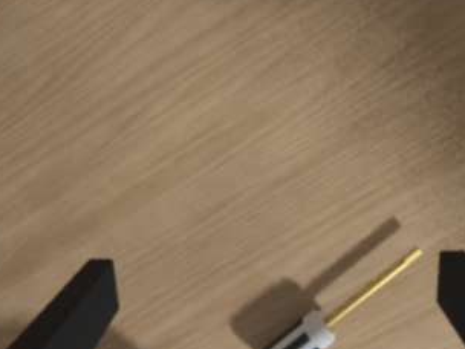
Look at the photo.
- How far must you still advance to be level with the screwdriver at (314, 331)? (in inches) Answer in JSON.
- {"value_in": 2.6}
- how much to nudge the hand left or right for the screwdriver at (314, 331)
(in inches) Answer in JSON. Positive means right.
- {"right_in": 0.8}
